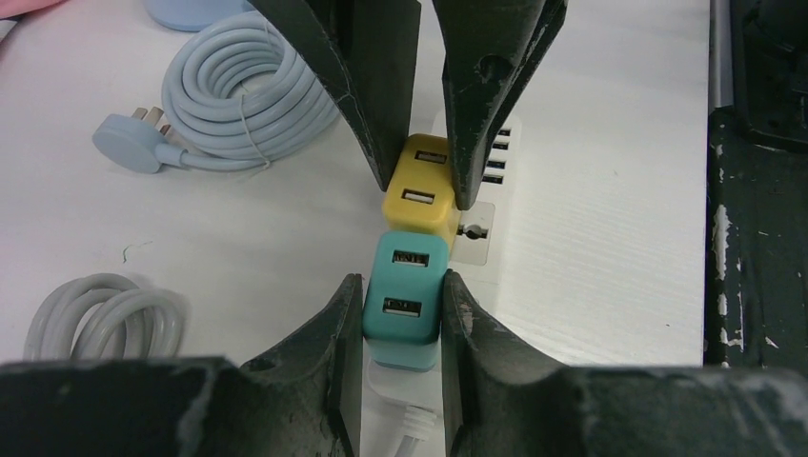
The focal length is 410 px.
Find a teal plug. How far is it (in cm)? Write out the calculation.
Pixel: (411, 264)
Edges: (396, 367), (411, 232)
Size in the image = sqrt((411 - 396)**2 + (367 - 232)**2) = 136 px
Actual size ~ 4.8 cm
Depth = focal length * actual size / size in the image = 410 * 4.8 / 136 = 14.5 cm
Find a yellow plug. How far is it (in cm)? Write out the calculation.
Pixel: (419, 208)
Edges: (393, 175), (453, 195)
Size in the image = sqrt((453 - 393)**2 + (195 - 175)**2) = 63 px
Actual size ~ 2.4 cm
Depth = focal length * actual size / size in the image = 410 * 2.4 / 63 = 15.6 cm
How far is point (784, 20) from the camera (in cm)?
26.7
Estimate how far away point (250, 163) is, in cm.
24.8
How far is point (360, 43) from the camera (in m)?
0.114
